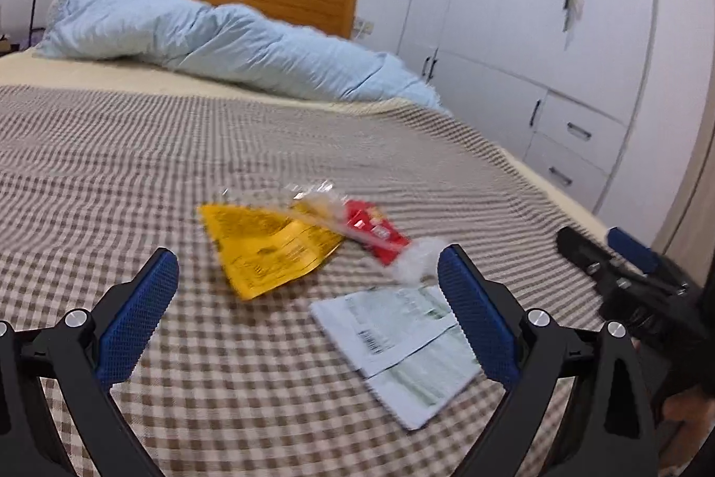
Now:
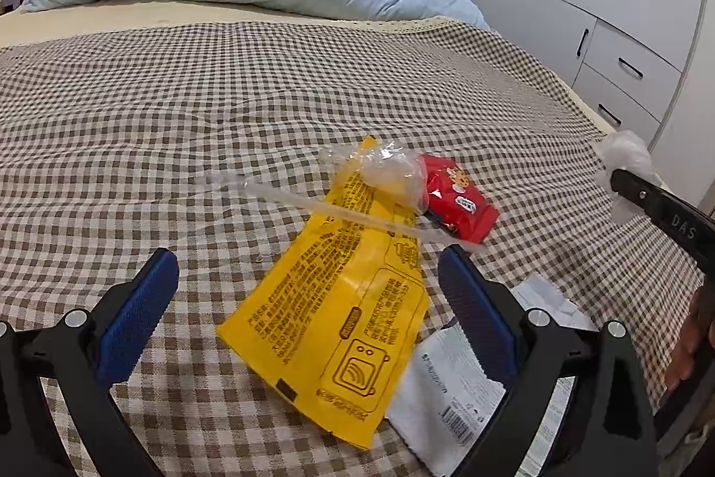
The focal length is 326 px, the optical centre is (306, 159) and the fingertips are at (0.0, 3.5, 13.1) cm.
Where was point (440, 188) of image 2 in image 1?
[360, 222]
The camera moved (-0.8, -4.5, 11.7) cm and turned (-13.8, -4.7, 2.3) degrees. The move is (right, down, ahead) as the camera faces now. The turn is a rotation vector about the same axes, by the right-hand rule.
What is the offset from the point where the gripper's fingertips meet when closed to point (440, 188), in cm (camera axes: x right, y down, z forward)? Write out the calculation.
Match in image 1: (360, 222)
Lens distortion: small
Without the rotation = (360, 222) rotated by (13.8, 4.7, -2.3) degrees = (388, 140)
Parallax in x = 388 - 440 = -52 px
Pixels from centre = 388 - 306 = 82 px
Depth = (focal length * move right - pixels from centre * move ahead) / parallax = (326 * (-0.8) - 82 * 11.7) / (-52) = (-260.8 - 959.4) / (-52) = -1220.2 / (-52) = 23.5 cm
Right of the camera: about 10.3 cm
Down from the camera: about 2.2 cm
From the fingertips = (right, down, depth) - fingertips = (10.3, 2.2, 23.5) - (0.0, 3.5, 13.1) = (10.3, -1.3, 10.4) cm
If I closed now, would that point be between the fingertips? no
